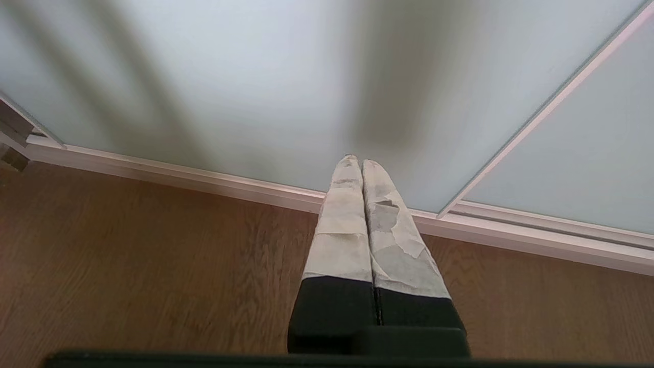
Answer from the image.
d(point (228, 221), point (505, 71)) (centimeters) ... 66.7
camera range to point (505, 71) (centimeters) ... 37.0
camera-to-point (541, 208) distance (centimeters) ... 65.7
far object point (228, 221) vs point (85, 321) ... point (228, 221)
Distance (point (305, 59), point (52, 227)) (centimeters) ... 76.2
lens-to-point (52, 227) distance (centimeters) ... 76.1
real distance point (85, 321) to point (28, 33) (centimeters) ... 51.7
